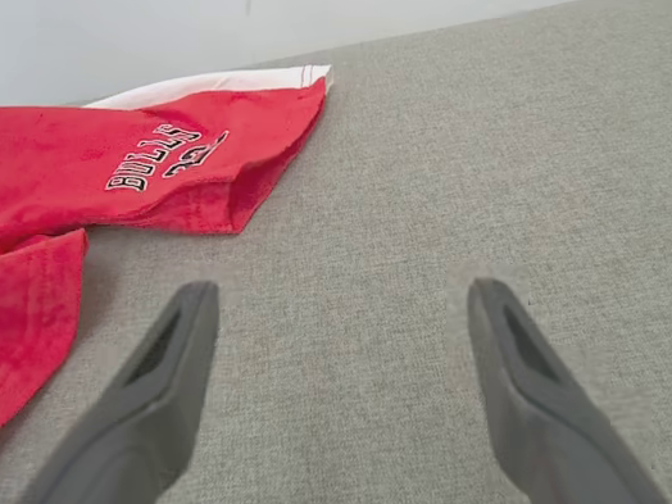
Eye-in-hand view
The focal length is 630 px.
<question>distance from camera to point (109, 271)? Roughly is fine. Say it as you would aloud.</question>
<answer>two hundred seventy-four millimetres</answer>
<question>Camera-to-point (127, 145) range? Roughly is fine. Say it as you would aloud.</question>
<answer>three hundred forty-five millimetres</answer>
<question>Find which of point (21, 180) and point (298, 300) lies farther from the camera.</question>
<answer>point (21, 180)</answer>
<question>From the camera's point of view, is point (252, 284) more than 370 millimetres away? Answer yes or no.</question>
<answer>no</answer>
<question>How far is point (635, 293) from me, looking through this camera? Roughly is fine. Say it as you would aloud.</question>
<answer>two hundred eighteen millimetres</answer>
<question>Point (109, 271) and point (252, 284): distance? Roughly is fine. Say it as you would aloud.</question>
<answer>sixty-seven millimetres</answer>
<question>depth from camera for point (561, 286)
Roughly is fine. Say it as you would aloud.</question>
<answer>two hundred twenty-five millimetres</answer>
